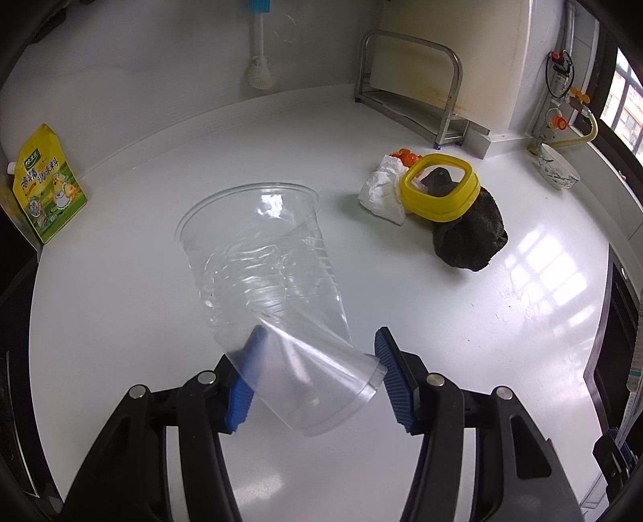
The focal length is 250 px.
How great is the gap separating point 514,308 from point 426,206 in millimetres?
132

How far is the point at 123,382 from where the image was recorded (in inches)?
5.28

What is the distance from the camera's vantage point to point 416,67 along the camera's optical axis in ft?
0.87

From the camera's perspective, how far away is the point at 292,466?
117 mm

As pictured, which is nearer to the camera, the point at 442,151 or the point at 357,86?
the point at 442,151

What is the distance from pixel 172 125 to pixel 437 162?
376 mm

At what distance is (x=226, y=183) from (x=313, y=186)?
0.10m

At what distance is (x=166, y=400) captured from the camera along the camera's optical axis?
0.215 feet

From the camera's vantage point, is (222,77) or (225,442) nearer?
(225,442)

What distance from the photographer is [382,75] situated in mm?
331

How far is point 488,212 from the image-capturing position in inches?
6.83

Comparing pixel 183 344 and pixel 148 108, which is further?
pixel 148 108

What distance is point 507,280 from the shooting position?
196 mm

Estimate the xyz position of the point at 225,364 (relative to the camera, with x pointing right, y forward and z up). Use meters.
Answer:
(-0.037, 0.085, -0.037)

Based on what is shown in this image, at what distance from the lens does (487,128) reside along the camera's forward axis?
0.770 feet

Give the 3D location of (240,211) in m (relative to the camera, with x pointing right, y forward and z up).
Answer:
(-0.055, 0.158, 0.039)

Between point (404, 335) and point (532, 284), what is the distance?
17.4 cm
